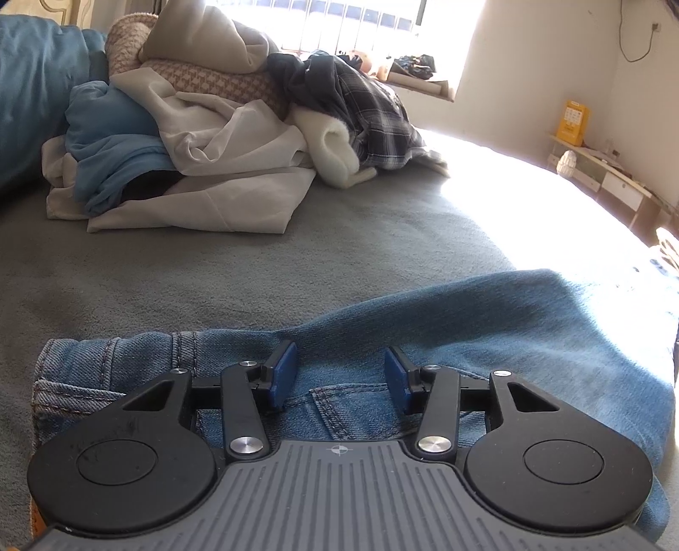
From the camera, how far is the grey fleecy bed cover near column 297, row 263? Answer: 23.0 centimeters.
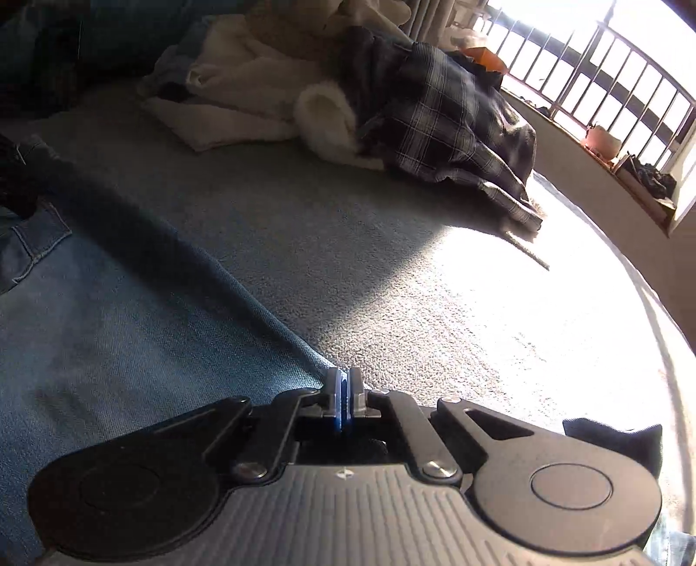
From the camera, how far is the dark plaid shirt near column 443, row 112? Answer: 30.8 centimeters.
